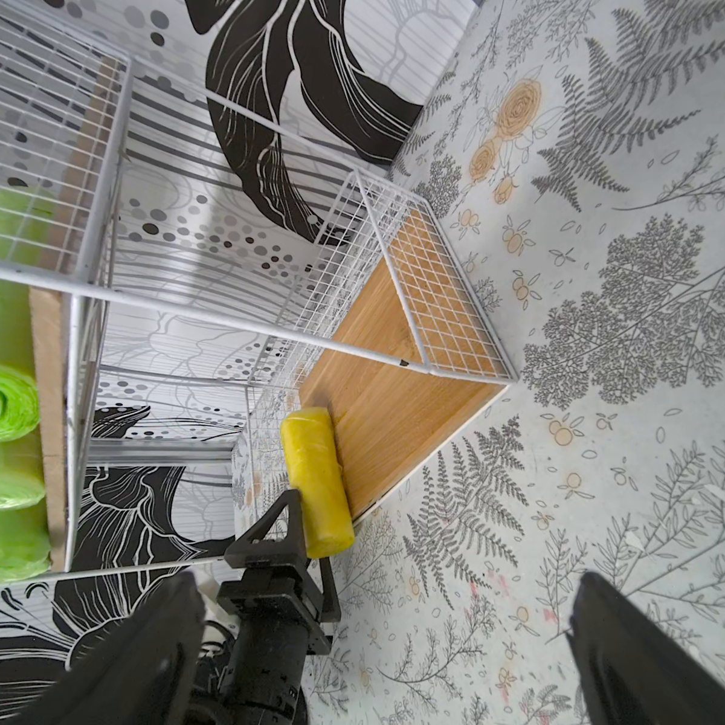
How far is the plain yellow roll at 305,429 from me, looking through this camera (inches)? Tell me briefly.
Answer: In camera coordinates, the plain yellow roll at 305,429 has a depth of 16.8 inches.
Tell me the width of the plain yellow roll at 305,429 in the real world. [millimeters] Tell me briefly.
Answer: The breadth of the plain yellow roll at 305,429 is about 48 millimeters.
